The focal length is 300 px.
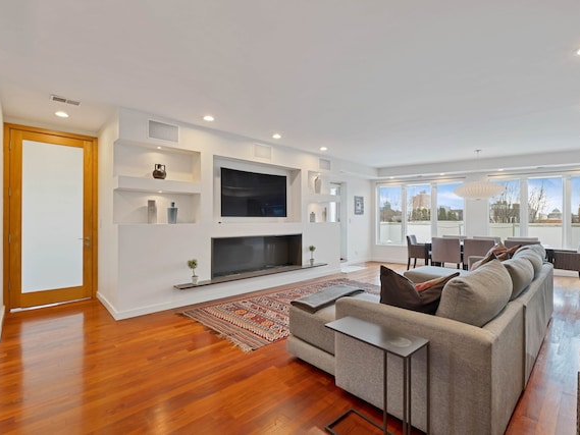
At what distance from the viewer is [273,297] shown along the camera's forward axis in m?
4.56

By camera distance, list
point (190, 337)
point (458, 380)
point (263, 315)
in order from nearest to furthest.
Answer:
point (458, 380), point (190, 337), point (263, 315)

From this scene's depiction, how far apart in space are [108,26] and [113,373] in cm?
262

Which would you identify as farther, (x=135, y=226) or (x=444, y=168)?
(x=444, y=168)

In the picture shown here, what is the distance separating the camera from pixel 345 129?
4.71 metres

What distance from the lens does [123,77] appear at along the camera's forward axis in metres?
2.98

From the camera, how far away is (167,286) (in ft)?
13.6

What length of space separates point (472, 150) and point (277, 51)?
16.7 feet

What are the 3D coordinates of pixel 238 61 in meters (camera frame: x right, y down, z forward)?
(-0.45, -1.35, 2.64)

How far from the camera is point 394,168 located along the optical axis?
8.06m

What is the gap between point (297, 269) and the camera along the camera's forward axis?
5.65 m

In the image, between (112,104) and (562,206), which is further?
(562,206)

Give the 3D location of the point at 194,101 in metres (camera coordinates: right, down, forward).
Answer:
(-1.11, -1.35, 3.56)

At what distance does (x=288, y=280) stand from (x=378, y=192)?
14.7 ft

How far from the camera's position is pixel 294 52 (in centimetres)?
248

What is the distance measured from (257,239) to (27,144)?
3.50 metres

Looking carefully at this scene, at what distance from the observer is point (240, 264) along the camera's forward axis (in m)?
5.18

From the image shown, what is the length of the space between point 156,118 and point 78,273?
2586 mm

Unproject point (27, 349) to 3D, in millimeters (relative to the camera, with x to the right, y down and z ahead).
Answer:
(-2459, 1242, 2937)

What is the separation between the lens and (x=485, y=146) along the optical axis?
18.2 feet

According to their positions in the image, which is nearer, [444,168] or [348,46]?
[348,46]

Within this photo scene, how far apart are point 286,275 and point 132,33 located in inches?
168

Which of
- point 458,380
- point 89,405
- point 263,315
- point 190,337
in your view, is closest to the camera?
point 458,380
